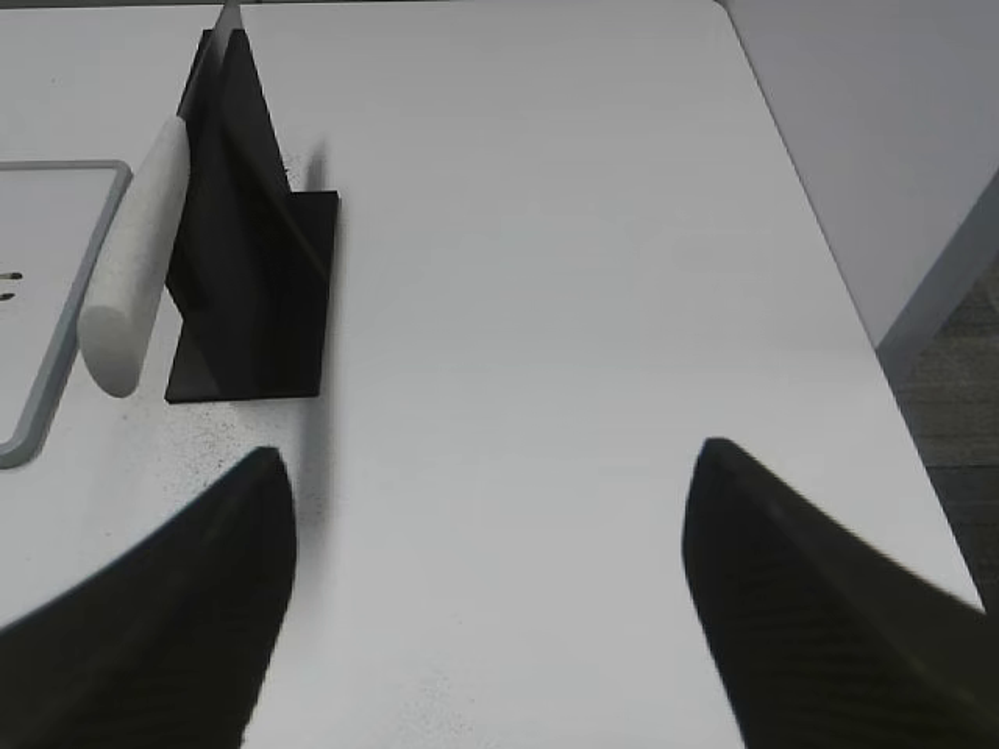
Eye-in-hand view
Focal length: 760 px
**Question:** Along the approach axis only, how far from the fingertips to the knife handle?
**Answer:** 151 mm

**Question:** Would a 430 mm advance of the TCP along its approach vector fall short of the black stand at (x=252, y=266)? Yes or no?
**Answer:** no

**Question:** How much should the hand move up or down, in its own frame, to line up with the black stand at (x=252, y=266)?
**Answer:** down 51 mm

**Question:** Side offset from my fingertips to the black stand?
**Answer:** left 119 mm

